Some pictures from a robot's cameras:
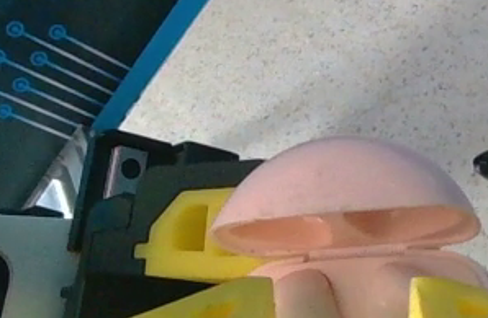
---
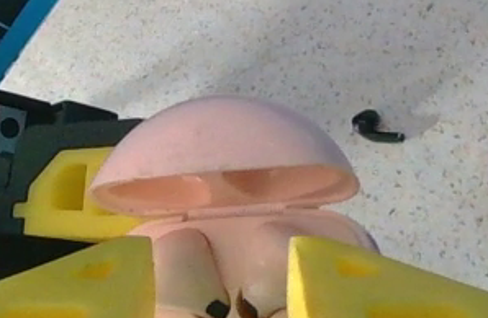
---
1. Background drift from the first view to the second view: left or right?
Left.
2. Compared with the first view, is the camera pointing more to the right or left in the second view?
Right.
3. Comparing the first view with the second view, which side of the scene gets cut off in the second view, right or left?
Left.
